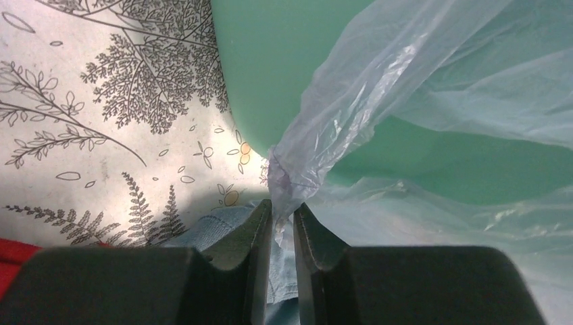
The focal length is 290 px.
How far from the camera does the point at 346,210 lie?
16.9 centimetres

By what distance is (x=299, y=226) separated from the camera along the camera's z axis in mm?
106

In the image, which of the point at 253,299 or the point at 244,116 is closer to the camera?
the point at 253,299

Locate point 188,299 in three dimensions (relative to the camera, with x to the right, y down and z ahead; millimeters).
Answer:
(-12, 16, 34)

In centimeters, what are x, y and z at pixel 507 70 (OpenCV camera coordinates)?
(7.5, -3.3, 9.9)

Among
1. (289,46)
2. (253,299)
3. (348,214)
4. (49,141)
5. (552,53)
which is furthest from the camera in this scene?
(348,214)

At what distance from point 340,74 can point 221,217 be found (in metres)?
0.104

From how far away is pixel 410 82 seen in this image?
125 mm

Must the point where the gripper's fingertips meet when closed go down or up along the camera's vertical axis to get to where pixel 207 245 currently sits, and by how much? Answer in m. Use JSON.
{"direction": "down", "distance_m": 0.026}

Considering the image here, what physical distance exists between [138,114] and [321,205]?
107 millimetres

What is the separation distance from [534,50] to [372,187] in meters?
0.089

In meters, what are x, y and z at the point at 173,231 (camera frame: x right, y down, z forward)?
(-0.068, 0.040, 0.173)

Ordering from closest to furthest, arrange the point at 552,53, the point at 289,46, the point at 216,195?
the point at 552,53, the point at 289,46, the point at 216,195

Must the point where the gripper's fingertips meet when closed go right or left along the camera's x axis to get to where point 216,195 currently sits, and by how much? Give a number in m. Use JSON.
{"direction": "left", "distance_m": 0.045}

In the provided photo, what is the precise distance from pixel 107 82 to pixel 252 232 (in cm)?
9.4

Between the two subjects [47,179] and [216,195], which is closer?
[47,179]

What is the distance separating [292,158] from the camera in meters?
0.157

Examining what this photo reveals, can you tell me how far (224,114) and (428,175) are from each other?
12.1cm

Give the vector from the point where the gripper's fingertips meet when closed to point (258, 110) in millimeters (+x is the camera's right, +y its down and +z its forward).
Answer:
(-15, -51, 20)

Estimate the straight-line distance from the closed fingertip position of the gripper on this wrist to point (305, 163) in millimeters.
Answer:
23

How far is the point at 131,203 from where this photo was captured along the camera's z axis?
5.86 inches

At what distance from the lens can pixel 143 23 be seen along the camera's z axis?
13.1 centimetres

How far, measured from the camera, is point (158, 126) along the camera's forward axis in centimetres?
14.9

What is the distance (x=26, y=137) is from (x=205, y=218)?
0.295 feet

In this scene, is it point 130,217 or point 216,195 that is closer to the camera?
point 130,217

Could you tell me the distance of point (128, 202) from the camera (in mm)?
147

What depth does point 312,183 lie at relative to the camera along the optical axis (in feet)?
0.492
